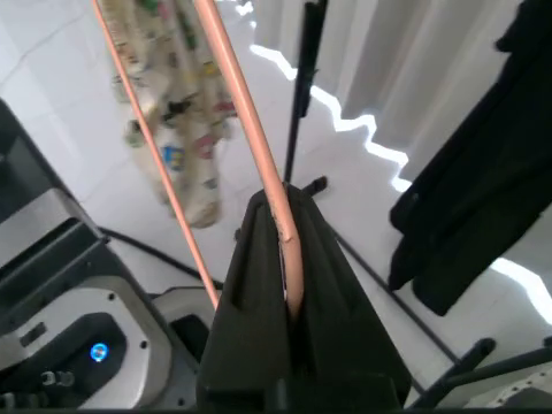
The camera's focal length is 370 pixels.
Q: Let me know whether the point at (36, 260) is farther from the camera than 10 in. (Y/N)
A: Y
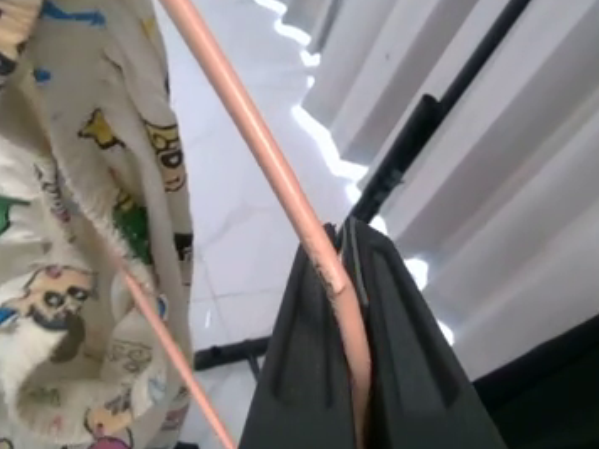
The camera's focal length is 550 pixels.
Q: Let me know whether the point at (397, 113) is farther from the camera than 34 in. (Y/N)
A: Y
